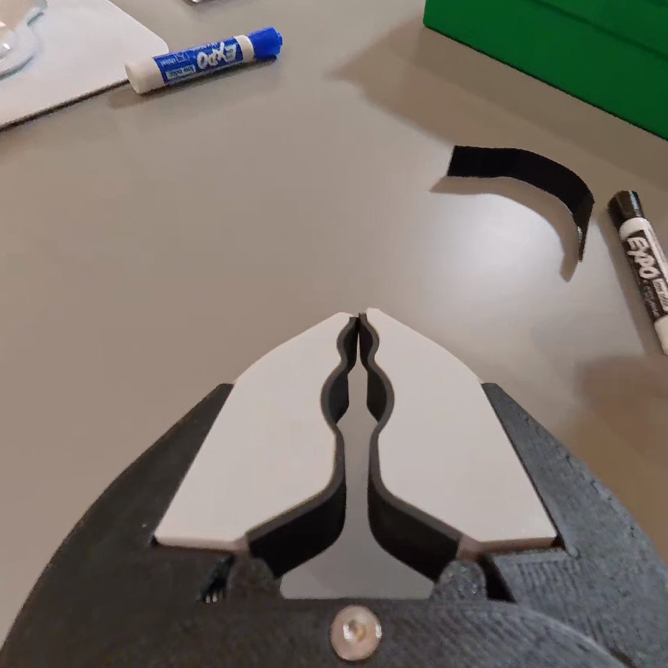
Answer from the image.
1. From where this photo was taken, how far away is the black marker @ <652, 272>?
235mm or so.
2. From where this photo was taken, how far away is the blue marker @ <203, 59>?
314mm or so.
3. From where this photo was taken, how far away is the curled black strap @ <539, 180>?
286mm or so.
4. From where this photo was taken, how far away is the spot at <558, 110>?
340mm or so.
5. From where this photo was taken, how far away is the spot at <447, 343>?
220mm or so.
